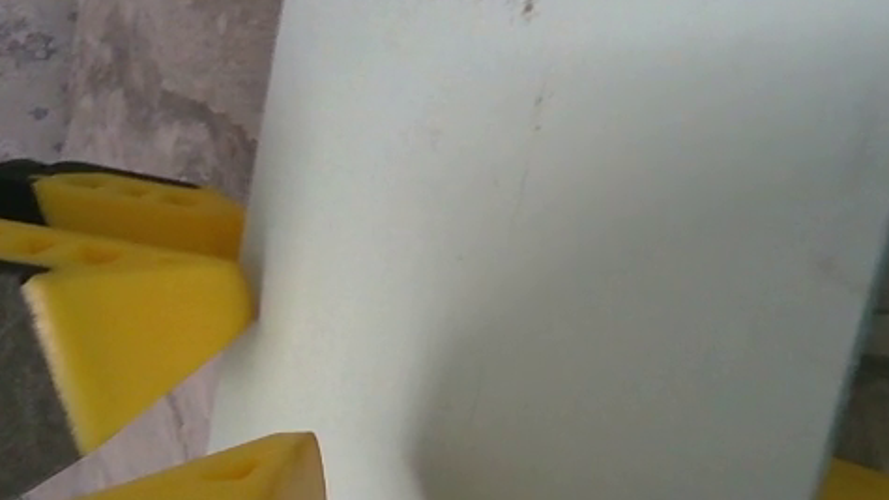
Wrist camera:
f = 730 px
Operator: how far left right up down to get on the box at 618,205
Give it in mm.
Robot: right by 12, up by 38
